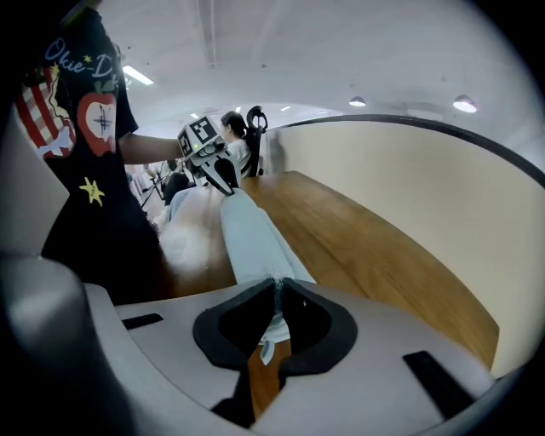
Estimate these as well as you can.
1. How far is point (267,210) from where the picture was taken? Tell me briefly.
Point (267,210) is at a depth of 36.6 cm.
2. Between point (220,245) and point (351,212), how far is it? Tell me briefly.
Straight-line distance, point (351,212) to point (220,245): 34.7 cm.
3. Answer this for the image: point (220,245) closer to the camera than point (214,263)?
no
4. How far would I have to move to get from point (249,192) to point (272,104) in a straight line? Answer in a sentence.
Measured in 3D, the distance from point (249,192) to point (272,104) is 488.9 cm.
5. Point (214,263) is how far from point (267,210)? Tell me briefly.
Going straight from point (267,210) to point (214,263) covers 20.3 cm.
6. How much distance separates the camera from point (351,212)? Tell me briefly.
The range from the camera to point (351,212) is 33.8 cm.
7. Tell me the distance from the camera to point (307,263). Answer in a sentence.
As far as I can tell, point (307,263) is 21.4 cm from the camera.
